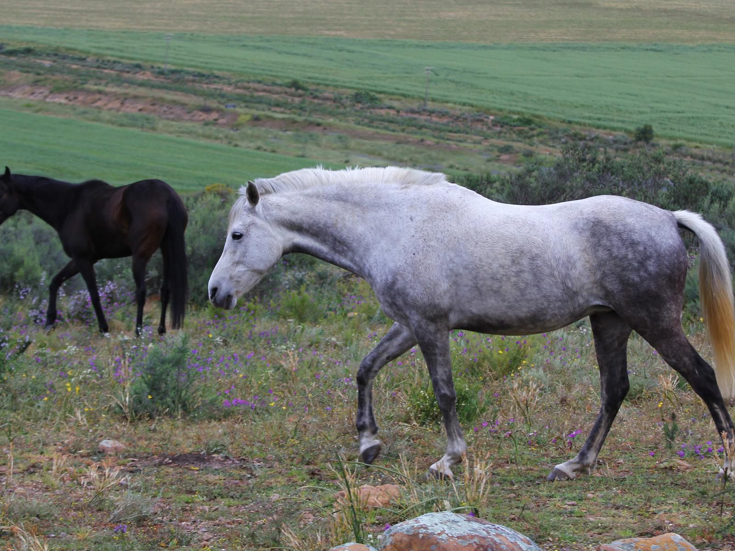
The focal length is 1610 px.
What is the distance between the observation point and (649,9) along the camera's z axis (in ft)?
124

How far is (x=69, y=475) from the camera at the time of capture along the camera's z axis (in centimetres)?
956

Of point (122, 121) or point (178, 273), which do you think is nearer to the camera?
point (178, 273)

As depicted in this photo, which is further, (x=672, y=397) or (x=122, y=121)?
(x=122, y=121)

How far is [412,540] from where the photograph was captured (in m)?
6.27

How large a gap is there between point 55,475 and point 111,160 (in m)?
45.9

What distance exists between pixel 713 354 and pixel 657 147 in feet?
94.2

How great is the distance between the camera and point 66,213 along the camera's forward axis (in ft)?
67.7

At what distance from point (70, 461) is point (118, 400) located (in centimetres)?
193

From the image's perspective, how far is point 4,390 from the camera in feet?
41.3

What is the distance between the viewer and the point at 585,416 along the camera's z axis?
468 inches

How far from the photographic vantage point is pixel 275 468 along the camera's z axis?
10148mm

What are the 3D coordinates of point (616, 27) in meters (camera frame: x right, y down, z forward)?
(6.20, -6.18, 40.03)

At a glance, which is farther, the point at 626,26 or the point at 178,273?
the point at 626,26

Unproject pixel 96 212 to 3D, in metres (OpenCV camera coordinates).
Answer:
(-3.38, -0.79, 20.08)

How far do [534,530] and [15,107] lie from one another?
7002 centimetres

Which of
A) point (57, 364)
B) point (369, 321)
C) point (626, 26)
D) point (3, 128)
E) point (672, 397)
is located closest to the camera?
point (672, 397)

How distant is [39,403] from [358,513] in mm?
5215

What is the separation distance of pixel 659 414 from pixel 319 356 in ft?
13.8

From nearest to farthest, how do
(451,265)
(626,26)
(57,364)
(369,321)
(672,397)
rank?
(451,265), (672,397), (57,364), (369,321), (626,26)

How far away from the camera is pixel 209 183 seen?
158 ft

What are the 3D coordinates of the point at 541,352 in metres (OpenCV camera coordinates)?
(1.62, 0.72, 14.95)

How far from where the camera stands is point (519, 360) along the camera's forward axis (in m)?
14.0
